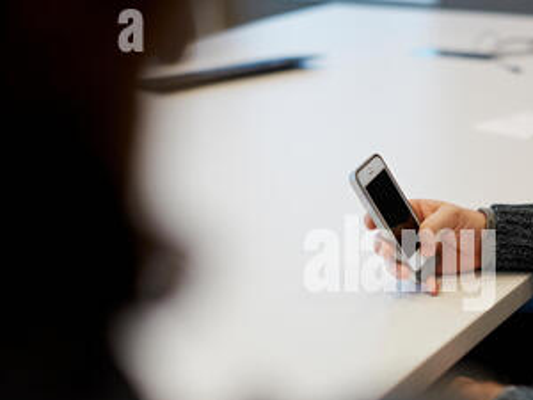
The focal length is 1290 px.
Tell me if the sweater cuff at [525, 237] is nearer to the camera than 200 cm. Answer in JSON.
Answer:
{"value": true}
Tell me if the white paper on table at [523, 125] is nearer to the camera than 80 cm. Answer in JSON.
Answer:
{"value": false}
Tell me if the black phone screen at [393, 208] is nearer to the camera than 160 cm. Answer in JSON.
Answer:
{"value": true}
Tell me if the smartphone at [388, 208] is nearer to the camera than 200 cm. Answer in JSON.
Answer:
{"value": true}
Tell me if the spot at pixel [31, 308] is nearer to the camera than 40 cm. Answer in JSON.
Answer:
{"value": false}
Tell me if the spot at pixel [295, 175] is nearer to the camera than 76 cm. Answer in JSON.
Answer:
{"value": false}
